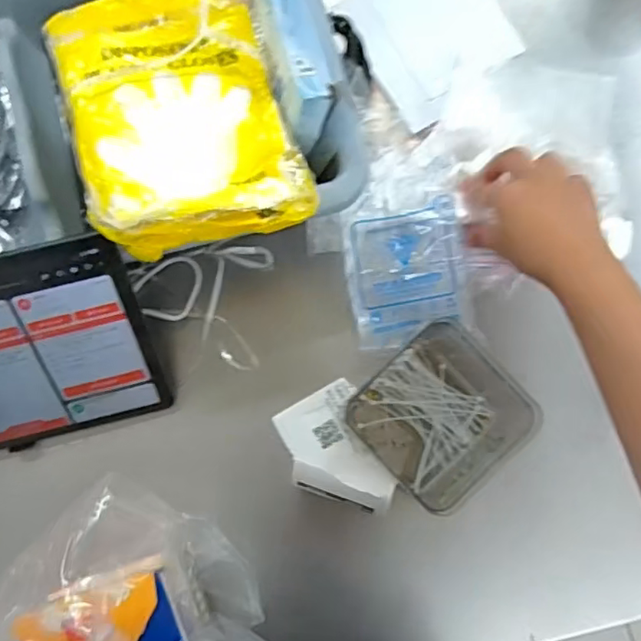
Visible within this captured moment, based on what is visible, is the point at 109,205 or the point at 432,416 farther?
the point at 432,416

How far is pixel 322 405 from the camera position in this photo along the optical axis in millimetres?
515

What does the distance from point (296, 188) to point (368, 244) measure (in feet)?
0.364

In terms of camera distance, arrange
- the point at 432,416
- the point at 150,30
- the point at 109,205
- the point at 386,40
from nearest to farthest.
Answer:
the point at 109,205
the point at 150,30
the point at 432,416
the point at 386,40

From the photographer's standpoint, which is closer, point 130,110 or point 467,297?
point 130,110

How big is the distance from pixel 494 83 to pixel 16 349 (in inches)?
18.73

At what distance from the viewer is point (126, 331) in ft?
1.528

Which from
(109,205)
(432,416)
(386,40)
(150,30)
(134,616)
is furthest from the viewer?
(386,40)

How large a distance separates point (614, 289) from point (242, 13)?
333 millimetres

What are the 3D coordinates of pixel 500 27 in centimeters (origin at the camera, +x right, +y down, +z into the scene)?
(16.5, -26.6, 59.1)

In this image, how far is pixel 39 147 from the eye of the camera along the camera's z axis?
0.486 meters

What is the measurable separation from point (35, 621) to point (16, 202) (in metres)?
0.349

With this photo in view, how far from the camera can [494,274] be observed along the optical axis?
53.4 cm

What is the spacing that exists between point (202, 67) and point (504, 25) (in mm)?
302

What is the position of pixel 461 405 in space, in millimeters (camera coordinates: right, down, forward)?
(123, 77, 520)

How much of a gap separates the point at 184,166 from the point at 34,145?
5.76 inches

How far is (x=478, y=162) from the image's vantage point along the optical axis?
55.1 centimetres

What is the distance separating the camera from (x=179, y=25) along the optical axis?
46.3 centimetres

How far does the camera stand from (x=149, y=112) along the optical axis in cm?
43.2

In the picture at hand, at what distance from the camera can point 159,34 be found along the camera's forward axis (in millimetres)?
460

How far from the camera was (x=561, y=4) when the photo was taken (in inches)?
24.51

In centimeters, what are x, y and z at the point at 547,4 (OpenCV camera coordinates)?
(21.4, -29.5, 61.2)

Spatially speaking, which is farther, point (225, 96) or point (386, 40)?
point (386, 40)
